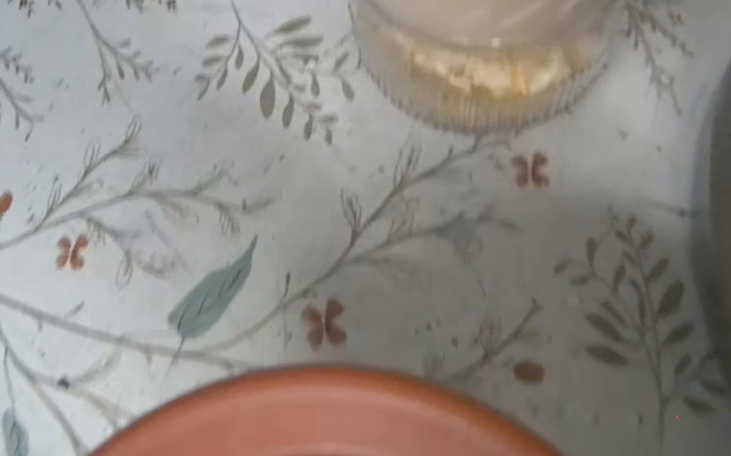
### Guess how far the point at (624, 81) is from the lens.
approximately 0.195 m

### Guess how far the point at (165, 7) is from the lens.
approximately 0.227 m

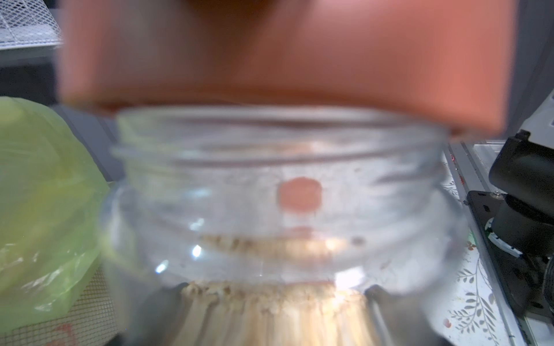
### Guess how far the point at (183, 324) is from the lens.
approximately 0.064 m

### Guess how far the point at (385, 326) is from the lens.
approximately 0.062 m

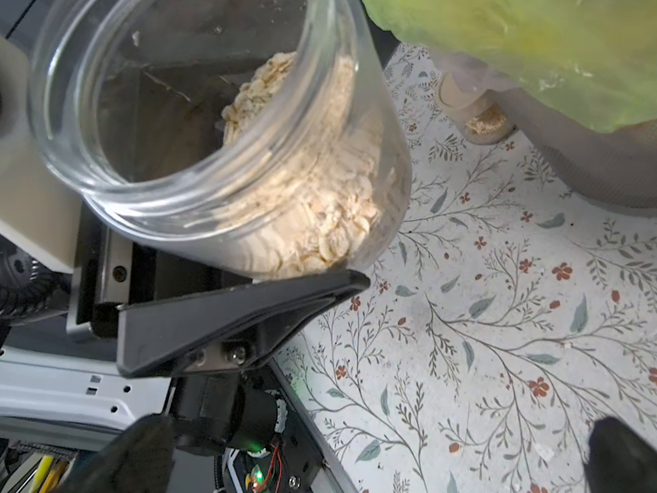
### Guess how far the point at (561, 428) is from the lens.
approximately 0.327 m

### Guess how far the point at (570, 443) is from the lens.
approximately 0.319 m

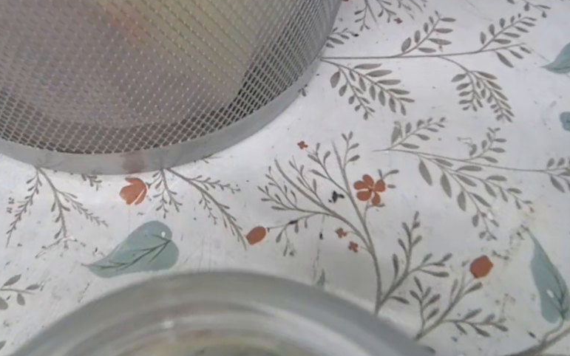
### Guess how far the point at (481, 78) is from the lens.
approximately 0.250 m

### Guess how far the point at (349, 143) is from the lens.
approximately 0.223 m

